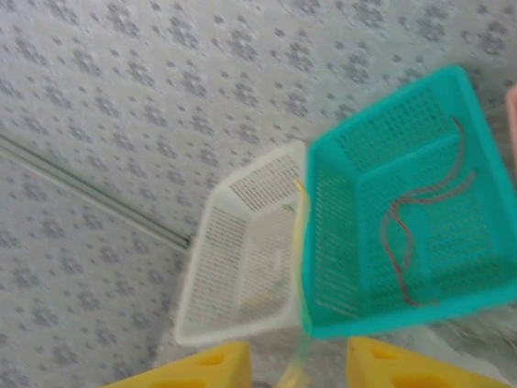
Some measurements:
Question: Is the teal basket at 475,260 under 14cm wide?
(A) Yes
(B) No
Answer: B

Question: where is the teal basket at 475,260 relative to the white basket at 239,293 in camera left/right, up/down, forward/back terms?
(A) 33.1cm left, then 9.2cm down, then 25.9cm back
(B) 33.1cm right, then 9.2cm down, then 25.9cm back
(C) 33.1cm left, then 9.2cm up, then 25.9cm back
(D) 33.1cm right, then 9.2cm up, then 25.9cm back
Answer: D

